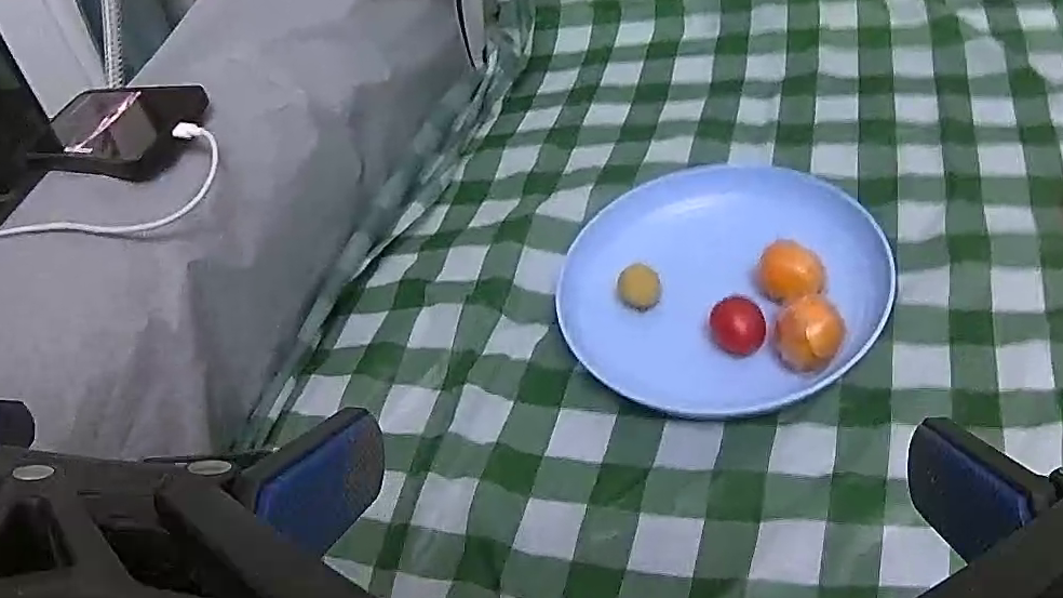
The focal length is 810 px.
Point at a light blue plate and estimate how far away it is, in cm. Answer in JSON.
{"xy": [709, 209], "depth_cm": 53.2}
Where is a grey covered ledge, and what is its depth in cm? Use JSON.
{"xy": [255, 155], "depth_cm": 46.6}
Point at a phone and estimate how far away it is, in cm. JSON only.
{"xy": [120, 133], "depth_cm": 43.0}
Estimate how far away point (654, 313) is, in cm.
48.0
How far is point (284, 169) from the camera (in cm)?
48.4
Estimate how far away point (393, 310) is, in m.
0.510
